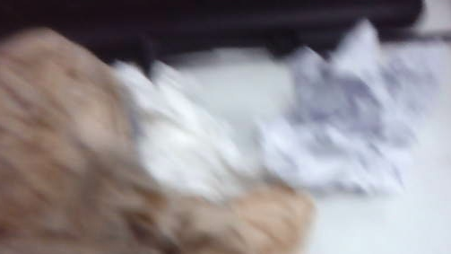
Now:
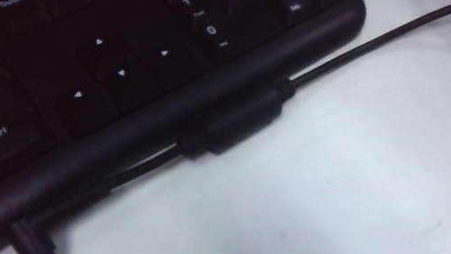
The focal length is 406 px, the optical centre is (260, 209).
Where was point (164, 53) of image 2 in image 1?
out of view
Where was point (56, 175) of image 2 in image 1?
[184, 25]
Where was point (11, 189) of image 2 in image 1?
[151, 21]
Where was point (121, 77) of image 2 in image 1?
out of view
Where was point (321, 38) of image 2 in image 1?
[390, 16]
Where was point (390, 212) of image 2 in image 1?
[415, 139]
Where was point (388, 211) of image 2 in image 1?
[414, 138]
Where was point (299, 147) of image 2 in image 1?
hidden
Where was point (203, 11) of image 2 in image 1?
out of view
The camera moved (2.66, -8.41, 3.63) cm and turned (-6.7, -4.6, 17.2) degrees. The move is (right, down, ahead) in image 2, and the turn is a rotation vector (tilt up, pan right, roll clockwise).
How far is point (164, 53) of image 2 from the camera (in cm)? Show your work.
Match in image 1: out of view, so can't triangulate
Depth by eye: about 16.9 cm
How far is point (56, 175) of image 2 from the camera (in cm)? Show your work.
Match in image 1: (184, 25)
Lens distortion: small
Without the rotation = (184, 25) rotated by (6.7, 4.6, -17.2) degrees = (153, -3)
Parallax in y = -3 - 175 = -178 px
Pixels from centre = -3 - 209 = -212 px
Depth = (focal length * move down - pixels from centre * move ahead) / parallax = (406 * (-8.41) - (-212) * 3.63) / (-178) = (-3414.46 - (-769.56)) / (-178) = -2644.9 / (-178) = 14.9 cm
